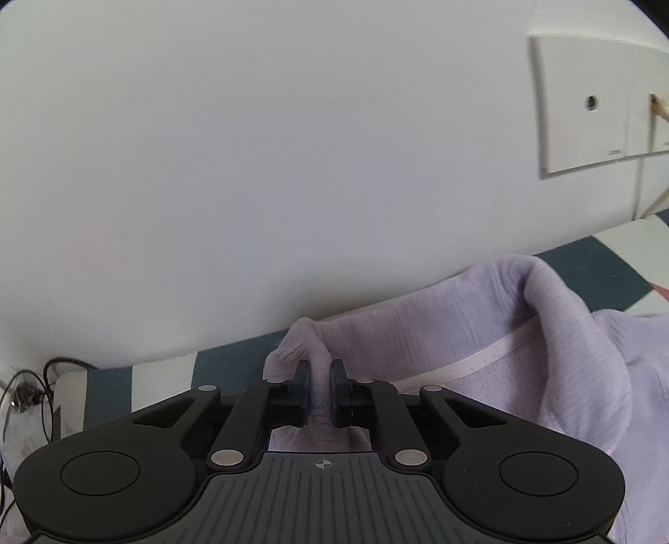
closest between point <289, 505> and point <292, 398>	Point <289, 505>
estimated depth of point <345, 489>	51 mm
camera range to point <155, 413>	70 mm
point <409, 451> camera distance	62 mm
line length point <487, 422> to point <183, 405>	82 mm
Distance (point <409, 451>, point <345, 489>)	18 mm
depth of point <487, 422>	72 mm
